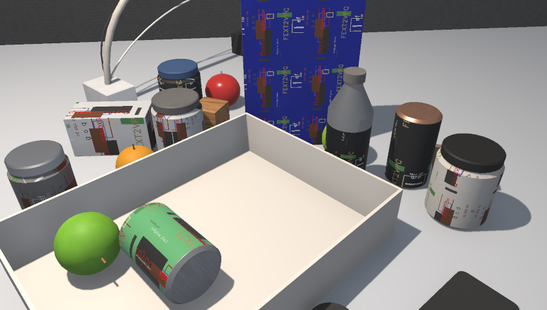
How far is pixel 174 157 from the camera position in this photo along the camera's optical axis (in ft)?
2.047

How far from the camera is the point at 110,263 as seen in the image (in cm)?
49.4

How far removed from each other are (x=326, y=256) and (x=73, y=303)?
29.0 cm

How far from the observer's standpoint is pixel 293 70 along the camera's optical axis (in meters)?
0.674

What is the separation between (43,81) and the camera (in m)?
1.006

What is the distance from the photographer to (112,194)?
0.571 m

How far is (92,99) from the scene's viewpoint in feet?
2.806

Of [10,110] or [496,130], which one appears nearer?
[496,130]

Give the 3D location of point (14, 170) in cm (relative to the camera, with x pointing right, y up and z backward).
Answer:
(-30.8, -1.9, -49.0)

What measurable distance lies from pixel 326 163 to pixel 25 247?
408 millimetres

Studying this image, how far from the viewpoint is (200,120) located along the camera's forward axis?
0.700m

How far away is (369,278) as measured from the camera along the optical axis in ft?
1.641

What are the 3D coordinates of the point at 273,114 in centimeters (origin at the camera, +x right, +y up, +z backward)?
(0.1, 7.0, -71.5)

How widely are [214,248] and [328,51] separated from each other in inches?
14.61

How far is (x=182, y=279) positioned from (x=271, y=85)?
363 mm

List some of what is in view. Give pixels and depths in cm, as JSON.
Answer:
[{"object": "can", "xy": [169, 252], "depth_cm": 43.7}, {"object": "box", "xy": [109, 126], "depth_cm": 69.7}, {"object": "bottle", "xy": [350, 120], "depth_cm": 55.9}, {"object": "jar", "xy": [176, 115], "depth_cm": 66.8}]

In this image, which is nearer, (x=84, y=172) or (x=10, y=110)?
(x=84, y=172)

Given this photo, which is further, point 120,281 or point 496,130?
point 496,130
